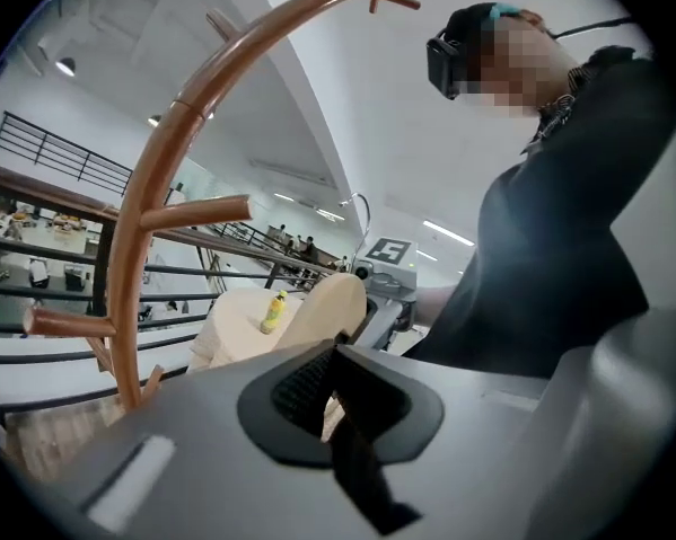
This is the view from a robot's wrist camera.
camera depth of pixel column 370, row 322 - 17.3 cm.
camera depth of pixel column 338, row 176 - 205.9 cm.
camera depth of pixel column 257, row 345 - 63.3 cm.
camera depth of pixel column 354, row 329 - 16.6 cm.
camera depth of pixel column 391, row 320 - 17.7 cm.
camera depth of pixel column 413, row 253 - 22.5 cm.
